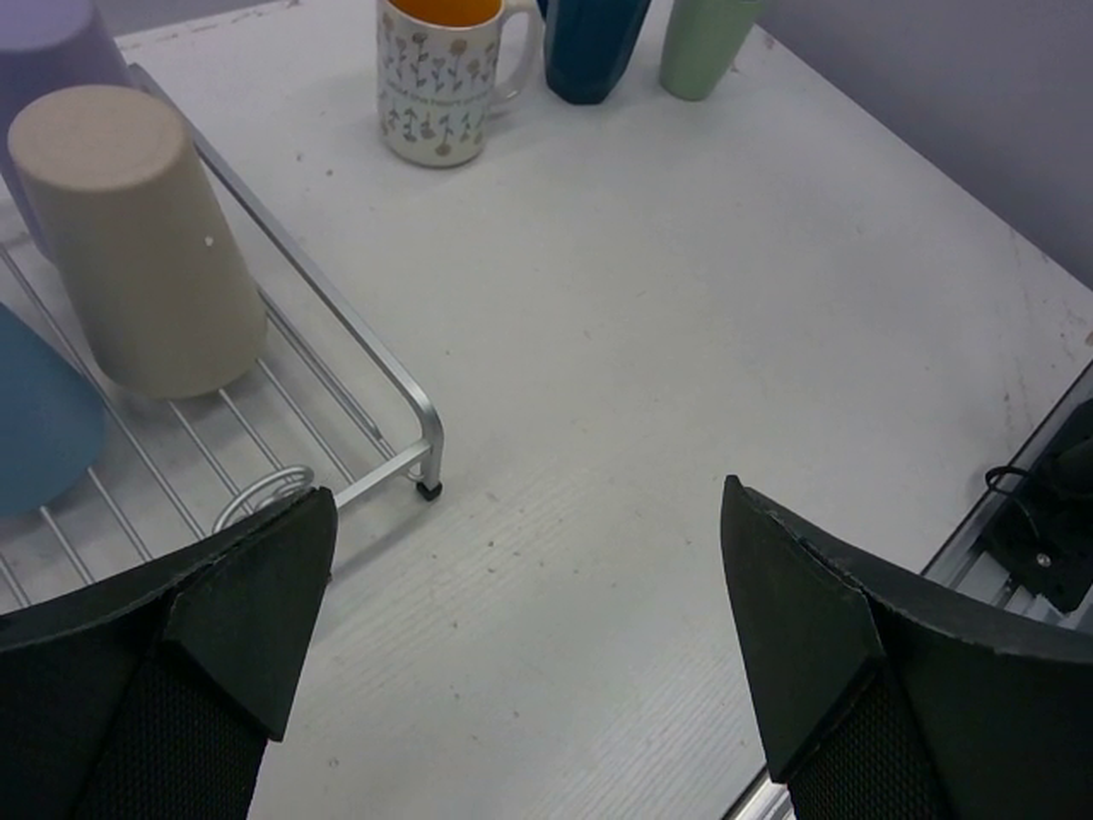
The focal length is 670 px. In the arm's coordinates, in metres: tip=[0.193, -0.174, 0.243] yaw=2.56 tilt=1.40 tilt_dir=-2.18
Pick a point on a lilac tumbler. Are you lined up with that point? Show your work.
Lilac tumbler: pixel (55, 41)
Where the gripper would land if lowered straight down: (451, 697)
Offset right in the image ~ -0.191 m
Offset up in the image ~ 0.216 m
Image right, in the arm's axes = (cos(yaw), sin(yaw)) = (cos(2.56), sin(2.56)) = (-0.836, 0.549)
Image up, in the arm's axes = (-sin(yaw), cos(yaw)) = (-0.549, -0.836)
Move = offset right * image right + offset up * image up = -0.191 * (-0.836, 0.549) + 0.216 * (-0.549, -0.836) = (0.041, -0.285) m
New position = tip + move = (0.193, -0.174) + (0.041, -0.285) = (0.234, -0.459) m
Length of the move = sqrt(0.041**2 + (-0.285)**2) = 0.288 m
Lined up (within 0.02 m)? 0.288 >= 0.02, so no
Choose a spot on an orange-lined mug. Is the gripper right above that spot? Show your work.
Orange-lined mug: pixel (438, 46)
Where the gripper would land if lowered straight down: (451, 697)
Offset right in the image ~ -0.048 m
Offset up in the image ~ 0.374 m
Image right, in the arm's axes = (cos(yaw), sin(yaw)) = (cos(2.56), sin(2.56)) = (-0.836, 0.549)
Image up, in the arm's axes = (-sin(yaw), cos(yaw)) = (-0.549, -0.836)
Move = offset right * image right + offset up * image up = -0.048 * (-0.836, 0.549) + 0.374 * (-0.549, -0.836) = (-0.165, -0.339) m
New position = tip + move = (0.193, -0.174) + (-0.165, -0.339) = (0.028, -0.513) m
Length of the move = sqrt((-0.165)**2 + (-0.339)**2) = 0.377 m
Lined up (within 0.02 m)? 0.377 >= 0.02, so no
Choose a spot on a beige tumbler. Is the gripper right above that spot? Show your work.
Beige tumbler: pixel (168, 306)
Where the gripper would land if lowered straight down: (451, 697)
Offset right in the image ~ -0.143 m
Offset up in the image ~ 0.138 m
Image right, in the arm's axes = (cos(yaw), sin(yaw)) = (cos(2.56), sin(2.56)) = (-0.836, 0.549)
Image up, in the arm's axes = (-sin(yaw), cos(yaw)) = (-0.549, -0.836)
Move = offset right * image right + offset up * image up = -0.143 * (-0.836, 0.549) + 0.138 * (-0.549, -0.836) = (0.044, -0.194) m
New position = tip + move = (0.193, -0.174) + (0.044, -0.194) = (0.237, -0.368) m
Length of the move = sqrt(0.044**2 + (-0.194)**2) = 0.199 m
Lined up (within 0.02 m)? 0.199 >= 0.02, so no
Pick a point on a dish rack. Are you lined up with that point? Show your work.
Dish rack: pixel (263, 427)
Where the gripper would land if lowered straight down: (451, 697)
Offset right in the image ~ -0.122 m
Offset up in the image ~ 0.144 m
Image right, in the arm's axes = (cos(yaw), sin(yaw)) = (cos(2.56), sin(2.56)) = (-0.836, 0.549)
Image up, in the arm's axes = (-sin(yaw), cos(yaw)) = (-0.549, -0.836)
Move = offset right * image right + offset up * image up = -0.122 * (-0.836, 0.549) + 0.144 * (-0.549, -0.836) = (0.023, -0.187) m
New position = tip + move = (0.193, -0.174) + (0.023, -0.187) = (0.216, -0.361) m
Length of the move = sqrt(0.023**2 + (-0.187)**2) = 0.188 m
Lined up (within 0.02 m)? 0.188 >= 0.02, so no
